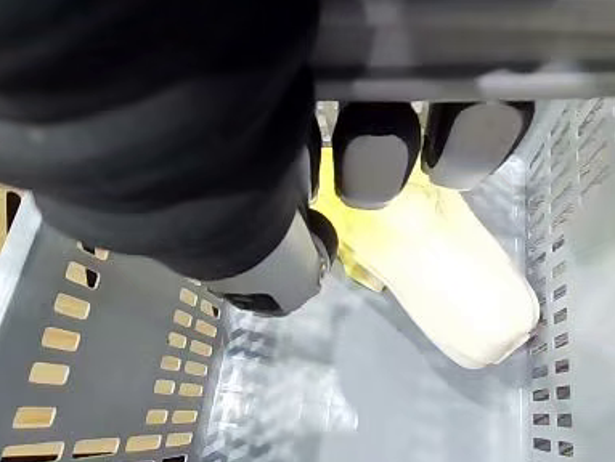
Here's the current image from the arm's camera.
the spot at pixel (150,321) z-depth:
11in
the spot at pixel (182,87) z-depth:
2in
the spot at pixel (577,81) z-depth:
3in
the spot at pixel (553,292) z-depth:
12in
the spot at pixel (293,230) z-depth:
4in
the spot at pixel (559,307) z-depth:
11in
